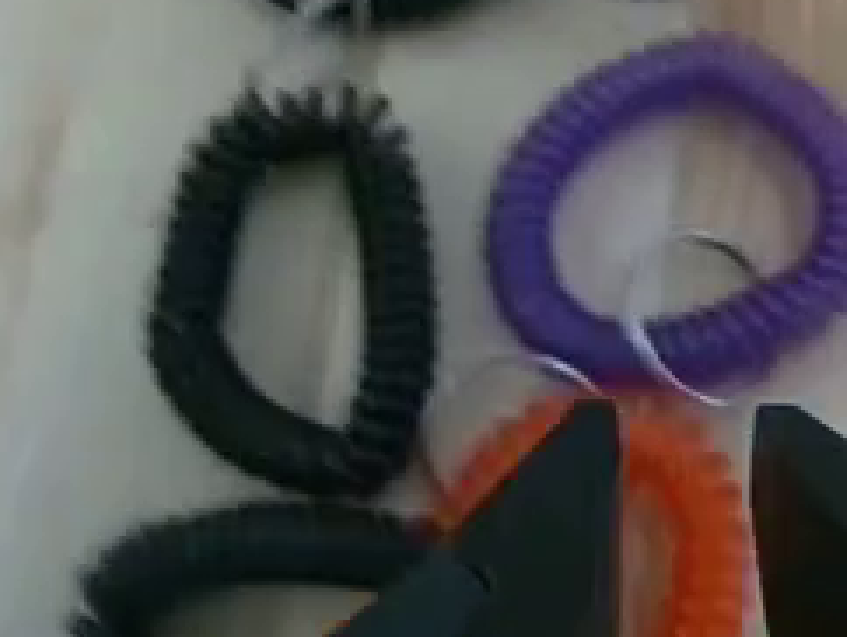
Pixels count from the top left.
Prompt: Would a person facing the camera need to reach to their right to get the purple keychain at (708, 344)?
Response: no

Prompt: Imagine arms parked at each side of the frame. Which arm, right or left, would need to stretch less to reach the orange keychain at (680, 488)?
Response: right

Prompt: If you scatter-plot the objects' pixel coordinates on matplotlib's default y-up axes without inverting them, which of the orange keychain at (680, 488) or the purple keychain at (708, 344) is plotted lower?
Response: the purple keychain

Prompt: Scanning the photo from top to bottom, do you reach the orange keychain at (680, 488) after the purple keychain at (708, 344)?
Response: yes

